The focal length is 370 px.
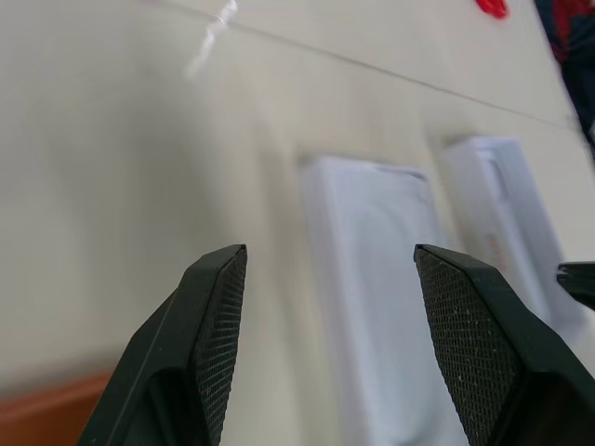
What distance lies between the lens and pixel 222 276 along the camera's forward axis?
0.252 feet

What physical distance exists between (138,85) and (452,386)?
6.63 inches

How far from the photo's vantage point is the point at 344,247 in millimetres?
207

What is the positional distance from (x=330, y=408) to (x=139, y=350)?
138 mm

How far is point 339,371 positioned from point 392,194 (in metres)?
0.12

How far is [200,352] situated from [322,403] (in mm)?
131

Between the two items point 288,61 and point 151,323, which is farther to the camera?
point 288,61

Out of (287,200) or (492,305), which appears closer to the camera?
(492,305)

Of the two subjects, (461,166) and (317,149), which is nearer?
(317,149)

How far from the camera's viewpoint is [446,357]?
3.29 inches

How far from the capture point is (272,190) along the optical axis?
0.628 ft

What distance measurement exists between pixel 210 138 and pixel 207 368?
0.445 feet

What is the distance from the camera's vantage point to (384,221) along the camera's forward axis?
0.23m

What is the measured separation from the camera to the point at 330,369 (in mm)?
181

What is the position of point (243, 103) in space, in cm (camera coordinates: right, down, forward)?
(-2.9, -6.6, 19.7)

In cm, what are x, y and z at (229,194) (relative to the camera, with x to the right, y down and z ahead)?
(-3.3, -1.5, 17.6)

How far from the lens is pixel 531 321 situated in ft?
0.21

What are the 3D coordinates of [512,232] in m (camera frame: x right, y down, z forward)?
(0.202, 0.007, 0.341)

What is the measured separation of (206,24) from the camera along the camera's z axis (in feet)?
0.65

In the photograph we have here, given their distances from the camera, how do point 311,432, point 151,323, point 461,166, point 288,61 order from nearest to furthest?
point 151,323, point 311,432, point 288,61, point 461,166

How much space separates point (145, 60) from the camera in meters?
0.17

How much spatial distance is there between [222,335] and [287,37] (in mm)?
213

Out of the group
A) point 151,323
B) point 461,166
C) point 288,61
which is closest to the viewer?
point 151,323
